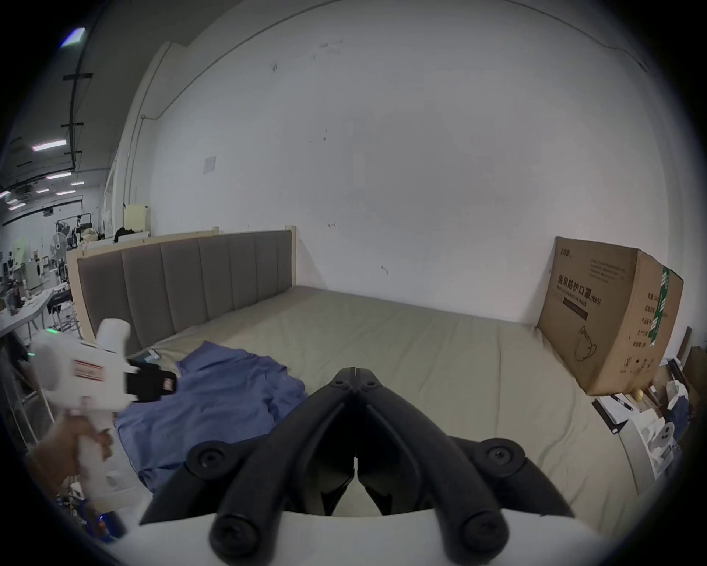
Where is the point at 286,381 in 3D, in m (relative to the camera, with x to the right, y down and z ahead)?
(-0.150, 0.221, 0.422)

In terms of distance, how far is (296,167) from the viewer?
1167 mm

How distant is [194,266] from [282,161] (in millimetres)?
927

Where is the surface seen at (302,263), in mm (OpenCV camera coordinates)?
(-324, -129, 1310)

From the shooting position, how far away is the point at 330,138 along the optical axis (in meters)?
1.047

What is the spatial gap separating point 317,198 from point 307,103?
70.2cm

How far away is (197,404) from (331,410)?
1.569 ft

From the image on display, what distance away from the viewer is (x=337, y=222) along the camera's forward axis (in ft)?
3.801

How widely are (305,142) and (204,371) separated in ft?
4.303

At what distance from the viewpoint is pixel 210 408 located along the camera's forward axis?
332 millimetres

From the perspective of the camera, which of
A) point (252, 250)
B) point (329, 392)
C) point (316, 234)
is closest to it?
point (329, 392)

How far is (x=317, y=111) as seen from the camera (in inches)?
40.27

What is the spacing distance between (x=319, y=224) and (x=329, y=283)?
35.8cm

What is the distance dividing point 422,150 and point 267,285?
3.566ft

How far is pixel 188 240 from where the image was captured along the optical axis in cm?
62.6

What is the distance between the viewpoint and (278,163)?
1.208 m

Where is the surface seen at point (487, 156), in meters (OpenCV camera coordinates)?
(0.668, -0.633, 0.775)

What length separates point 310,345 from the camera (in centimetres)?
66.6

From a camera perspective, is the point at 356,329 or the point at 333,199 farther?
the point at 333,199

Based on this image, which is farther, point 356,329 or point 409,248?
point 409,248

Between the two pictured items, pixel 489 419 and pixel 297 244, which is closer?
pixel 489 419

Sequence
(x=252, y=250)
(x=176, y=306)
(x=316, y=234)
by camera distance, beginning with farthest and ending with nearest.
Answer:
1. (x=316, y=234)
2. (x=252, y=250)
3. (x=176, y=306)

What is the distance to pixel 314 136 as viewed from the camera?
3.533 feet
